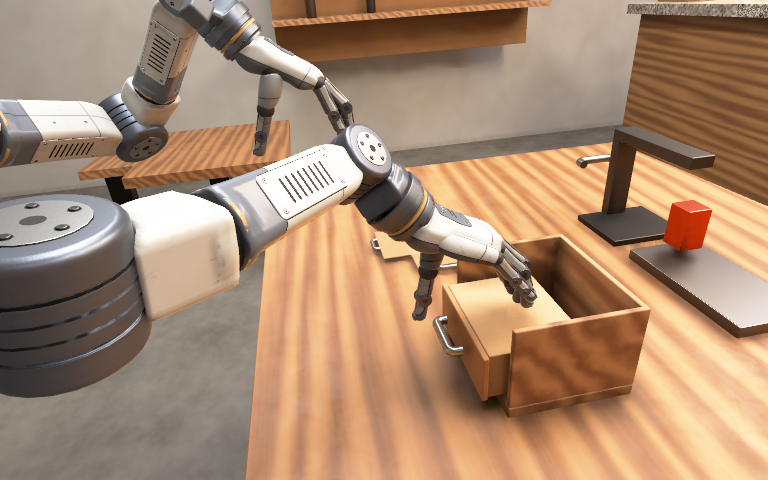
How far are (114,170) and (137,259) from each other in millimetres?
2747

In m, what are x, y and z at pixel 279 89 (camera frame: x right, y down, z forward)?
(-0.130, -0.187, 0.580)

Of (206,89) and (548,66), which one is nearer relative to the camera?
(206,89)

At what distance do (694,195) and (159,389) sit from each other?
1709mm

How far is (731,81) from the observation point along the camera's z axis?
209.9 cm

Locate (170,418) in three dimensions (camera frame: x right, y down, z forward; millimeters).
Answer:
(-696, 582, 1523)

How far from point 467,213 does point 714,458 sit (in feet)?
2.041

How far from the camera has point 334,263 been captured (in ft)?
2.777

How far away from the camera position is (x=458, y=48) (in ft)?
11.112

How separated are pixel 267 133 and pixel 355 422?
0.377 meters

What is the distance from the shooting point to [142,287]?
0.244 m

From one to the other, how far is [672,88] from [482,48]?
5.428 feet

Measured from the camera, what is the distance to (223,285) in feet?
0.932

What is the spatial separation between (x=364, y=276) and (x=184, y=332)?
55.53 inches

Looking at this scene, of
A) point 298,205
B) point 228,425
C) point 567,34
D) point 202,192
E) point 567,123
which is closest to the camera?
point 202,192

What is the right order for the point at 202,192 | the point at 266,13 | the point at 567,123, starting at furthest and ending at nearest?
the point at 567,123 > the point at 266,13 > the point at 202,192

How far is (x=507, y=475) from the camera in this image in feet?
1.499

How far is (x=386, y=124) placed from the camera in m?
3.864

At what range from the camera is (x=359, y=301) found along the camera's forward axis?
735mm

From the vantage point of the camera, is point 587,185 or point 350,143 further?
point 587,185

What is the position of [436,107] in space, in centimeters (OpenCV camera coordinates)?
(43.6, -110.0, 387.6)

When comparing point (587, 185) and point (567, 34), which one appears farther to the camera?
point (567, 34)

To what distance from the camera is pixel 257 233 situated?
0.293m
